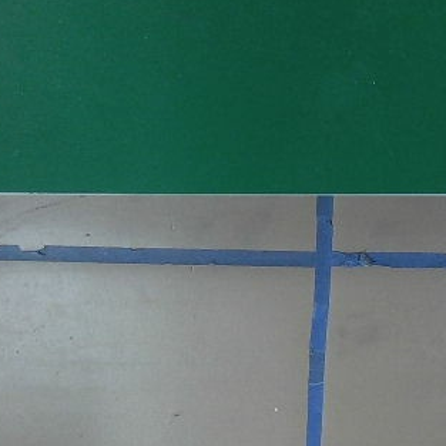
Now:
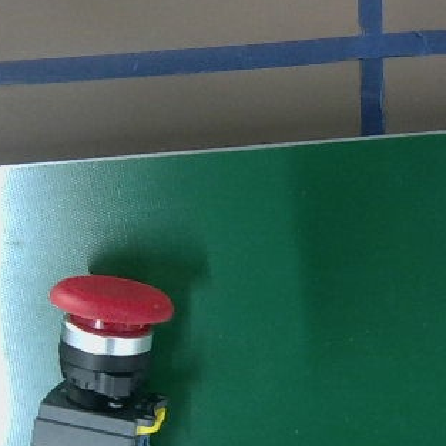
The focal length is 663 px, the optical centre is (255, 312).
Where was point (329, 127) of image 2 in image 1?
out of view
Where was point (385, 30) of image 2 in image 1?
out of view
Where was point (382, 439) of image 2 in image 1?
[320, 99]
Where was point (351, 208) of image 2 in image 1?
out of view
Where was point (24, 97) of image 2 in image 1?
out of view
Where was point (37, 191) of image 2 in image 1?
out of view
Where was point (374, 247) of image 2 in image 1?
out of view
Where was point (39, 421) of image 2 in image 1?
moved
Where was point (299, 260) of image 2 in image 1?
out of view
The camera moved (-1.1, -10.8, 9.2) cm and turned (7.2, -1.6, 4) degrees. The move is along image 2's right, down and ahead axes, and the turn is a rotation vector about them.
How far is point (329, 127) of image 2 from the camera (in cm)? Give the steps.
In image 1: out of view, so can't triangulate
Depth ≈ 28.3 cm
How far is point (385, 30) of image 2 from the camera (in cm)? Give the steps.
In image 1: out of view, so can't triangulate
Depth ≈ 27.6 cm
